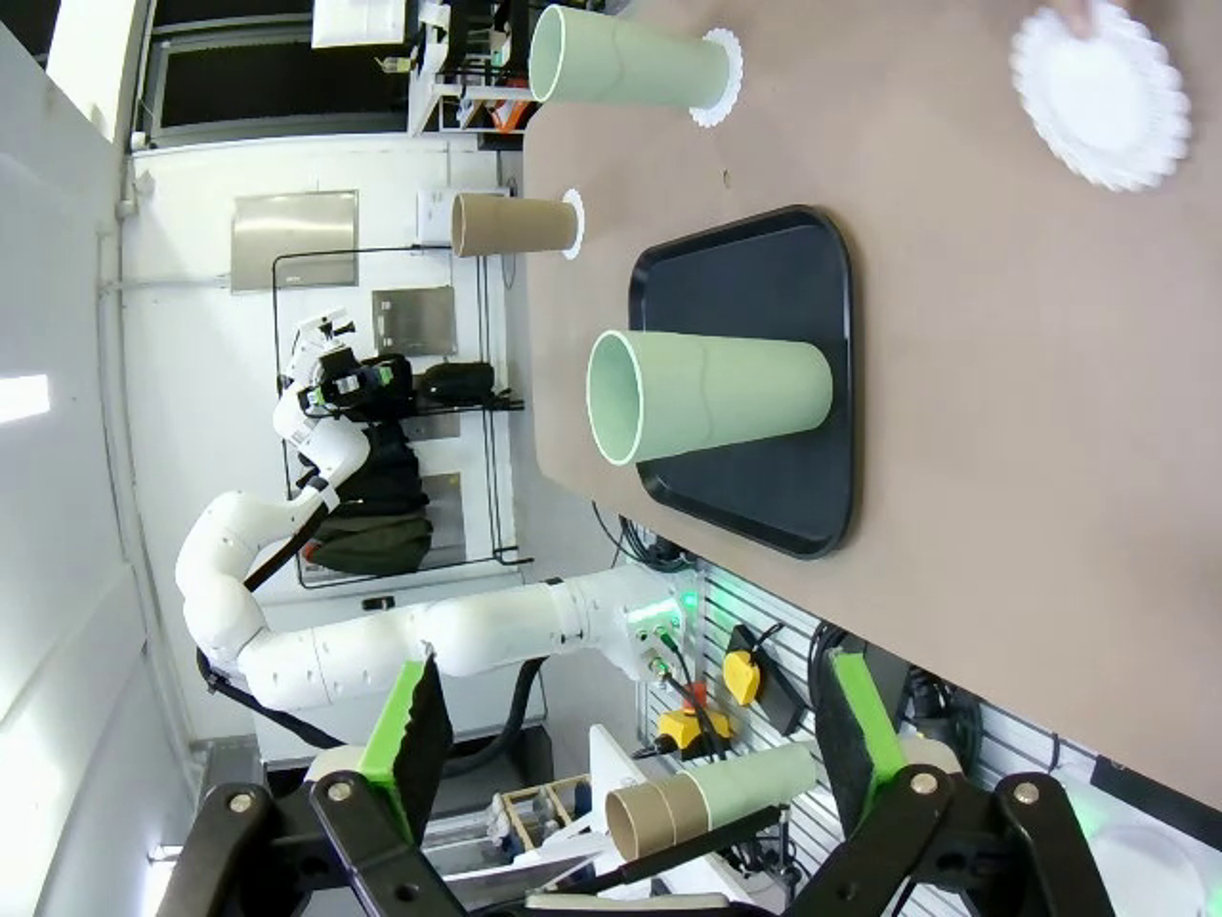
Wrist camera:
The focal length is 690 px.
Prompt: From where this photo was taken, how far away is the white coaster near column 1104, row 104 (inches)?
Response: Maybe 9.6 inches.

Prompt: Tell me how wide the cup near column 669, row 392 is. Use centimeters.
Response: Maybe 7.1 centimeters.

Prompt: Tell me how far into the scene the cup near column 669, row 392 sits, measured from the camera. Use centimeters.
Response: The camera is 41.0 centimeters from the cup near column 669, row 392.

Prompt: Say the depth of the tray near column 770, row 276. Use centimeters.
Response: Estimated at 52.3 centimeters.

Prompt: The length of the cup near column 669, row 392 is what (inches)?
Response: I'd put the cup near column 669, row 392 at 6.8 inches.

